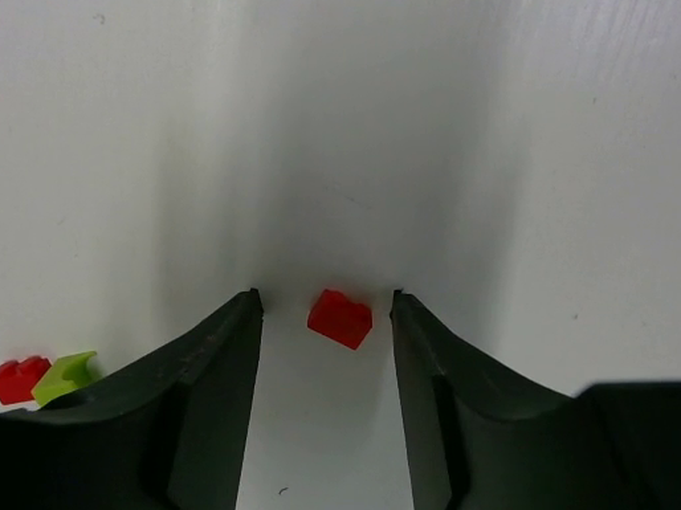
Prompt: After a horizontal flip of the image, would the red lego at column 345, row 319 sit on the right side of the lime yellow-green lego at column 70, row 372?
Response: No

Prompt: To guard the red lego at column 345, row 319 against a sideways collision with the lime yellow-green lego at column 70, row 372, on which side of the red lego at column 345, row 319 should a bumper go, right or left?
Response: Left

